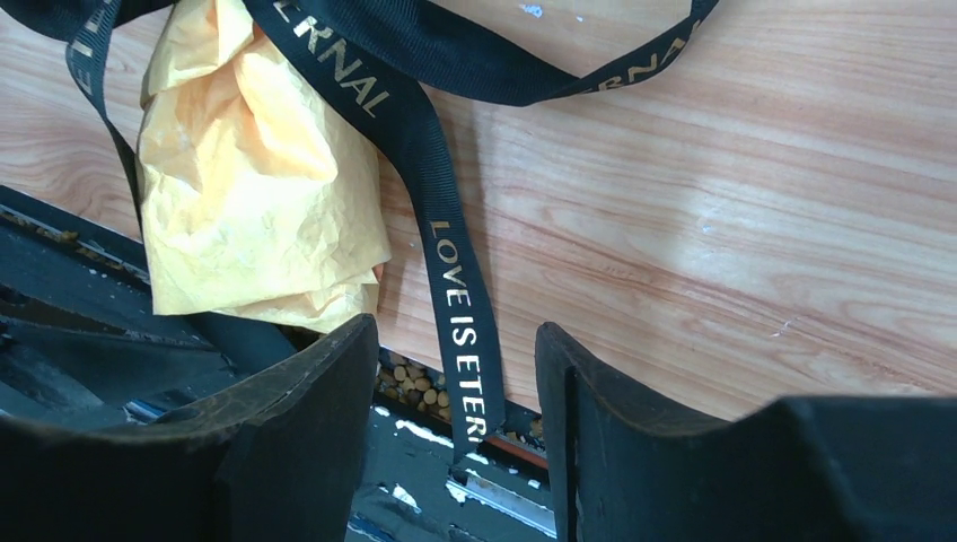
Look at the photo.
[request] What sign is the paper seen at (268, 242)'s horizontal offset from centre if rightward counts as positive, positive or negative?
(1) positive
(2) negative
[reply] (2)
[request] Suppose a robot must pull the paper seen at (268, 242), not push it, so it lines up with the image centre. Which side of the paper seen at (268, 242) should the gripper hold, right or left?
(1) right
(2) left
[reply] (1)
